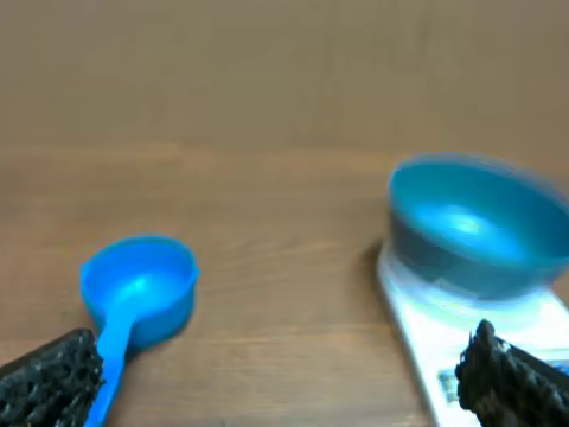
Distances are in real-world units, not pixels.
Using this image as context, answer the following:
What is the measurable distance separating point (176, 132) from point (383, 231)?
35.8 centimetres

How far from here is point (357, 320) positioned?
344 mm

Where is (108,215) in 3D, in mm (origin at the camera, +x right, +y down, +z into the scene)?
(-203, 2, 447)

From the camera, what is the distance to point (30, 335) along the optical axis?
1.005 ft

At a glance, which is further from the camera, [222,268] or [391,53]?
[391,53]

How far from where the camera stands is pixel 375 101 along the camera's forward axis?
0.621 metres

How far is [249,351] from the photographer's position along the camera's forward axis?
1.016ft

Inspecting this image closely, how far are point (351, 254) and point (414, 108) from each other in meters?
0.337

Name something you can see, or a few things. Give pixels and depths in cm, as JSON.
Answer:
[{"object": "bowl", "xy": [487, 231], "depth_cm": 40.0}, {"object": "scoop", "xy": [140, 285], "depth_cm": 34.9}]

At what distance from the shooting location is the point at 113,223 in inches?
17.13

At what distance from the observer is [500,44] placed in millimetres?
593

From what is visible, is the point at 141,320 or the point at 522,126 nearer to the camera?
the point at 141,320

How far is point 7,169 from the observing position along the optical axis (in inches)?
20.34

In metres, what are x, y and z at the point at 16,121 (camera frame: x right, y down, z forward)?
(-0.399, -0.137, 0.572)

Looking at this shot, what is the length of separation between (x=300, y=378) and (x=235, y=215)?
0.225 metres

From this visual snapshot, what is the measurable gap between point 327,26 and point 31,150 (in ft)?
1.538

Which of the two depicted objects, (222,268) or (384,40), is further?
(384,40)

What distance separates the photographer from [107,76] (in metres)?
0.553
